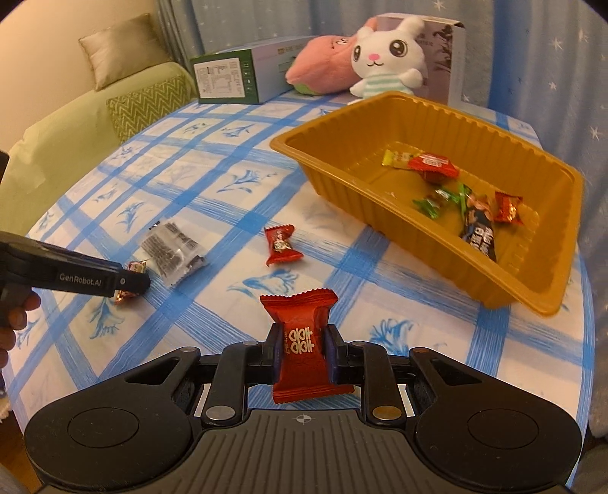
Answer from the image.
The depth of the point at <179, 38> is 105.6cm.
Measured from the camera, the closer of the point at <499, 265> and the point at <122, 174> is the point at <499, 265>.
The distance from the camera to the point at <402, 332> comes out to 19.1cm.
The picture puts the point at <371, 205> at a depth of 22.1cm.
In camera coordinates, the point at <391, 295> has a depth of 21.2cm.
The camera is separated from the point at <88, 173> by 44.5cm.
